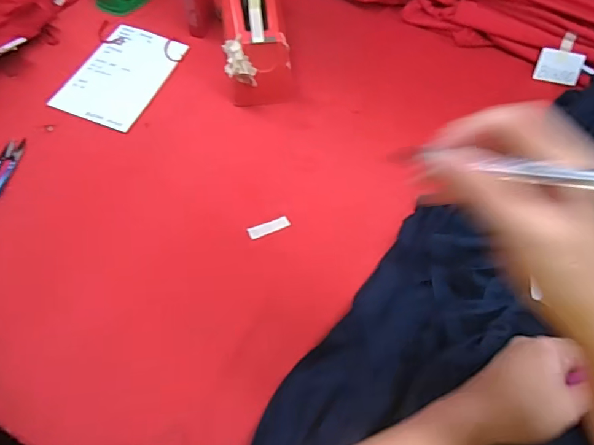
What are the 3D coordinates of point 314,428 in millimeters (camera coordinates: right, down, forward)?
(15, 171, 401)

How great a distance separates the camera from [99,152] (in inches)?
21.71

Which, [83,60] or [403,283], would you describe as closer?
[403,283]

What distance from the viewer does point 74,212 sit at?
523mm

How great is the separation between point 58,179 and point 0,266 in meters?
0.111

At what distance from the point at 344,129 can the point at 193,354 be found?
1.014ft

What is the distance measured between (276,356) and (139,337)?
13.5cm

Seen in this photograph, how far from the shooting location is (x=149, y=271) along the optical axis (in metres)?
0.496

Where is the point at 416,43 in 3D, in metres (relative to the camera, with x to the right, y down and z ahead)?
(0.179, -0.269, 0.685)

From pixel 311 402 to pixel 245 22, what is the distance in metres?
0.432

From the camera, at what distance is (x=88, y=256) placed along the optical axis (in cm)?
50.1

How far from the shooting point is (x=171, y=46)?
0.632 metres

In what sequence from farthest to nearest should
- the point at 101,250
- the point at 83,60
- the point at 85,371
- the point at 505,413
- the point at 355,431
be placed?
the point at 83,60
the point at 101,250
the point at 85,371
the point at 355,431
the point at 505,413

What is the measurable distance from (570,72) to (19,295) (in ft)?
2.357

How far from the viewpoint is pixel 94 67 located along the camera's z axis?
1.995 ft

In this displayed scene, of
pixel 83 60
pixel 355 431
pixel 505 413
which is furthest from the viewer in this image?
pixel 83 60

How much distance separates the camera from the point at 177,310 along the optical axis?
0.478 metres

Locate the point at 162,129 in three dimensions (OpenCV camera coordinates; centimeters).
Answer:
(-16.2, -11.3, 56.1)

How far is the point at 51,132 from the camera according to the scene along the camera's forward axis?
0.559 m

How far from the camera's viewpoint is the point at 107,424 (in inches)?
16.38

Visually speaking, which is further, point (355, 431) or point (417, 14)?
point (417, 14)

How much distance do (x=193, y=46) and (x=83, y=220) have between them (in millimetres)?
282

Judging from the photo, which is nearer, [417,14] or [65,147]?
[65,147]
